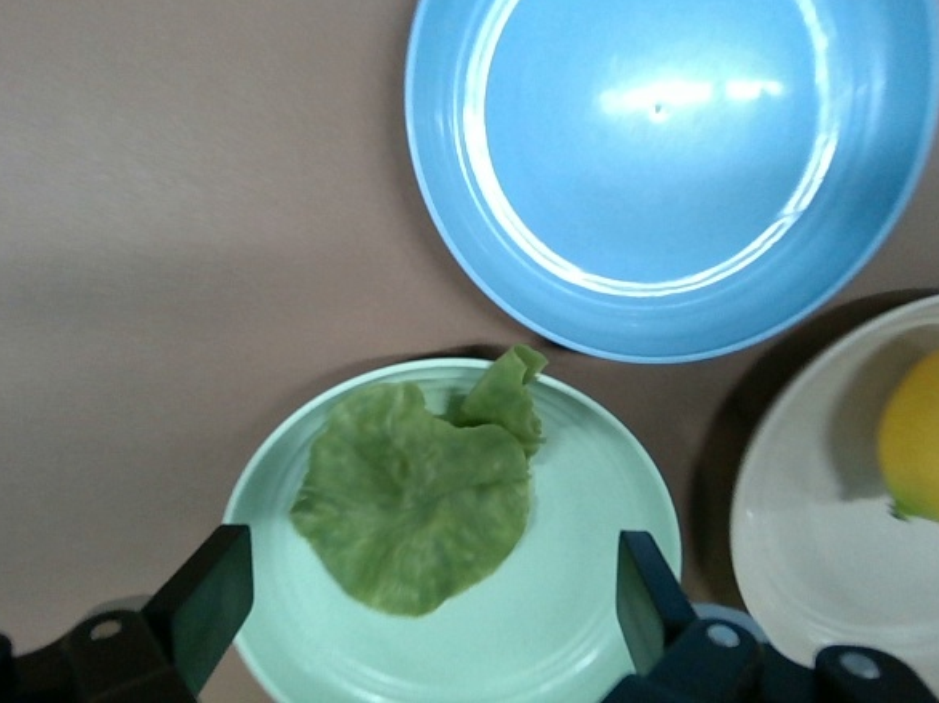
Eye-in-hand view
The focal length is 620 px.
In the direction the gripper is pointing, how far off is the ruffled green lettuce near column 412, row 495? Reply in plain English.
About 10.7 cm, forward only.
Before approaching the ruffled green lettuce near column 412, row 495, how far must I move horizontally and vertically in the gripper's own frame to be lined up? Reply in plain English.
It's 1.7 cm left and 2.2 cm down.
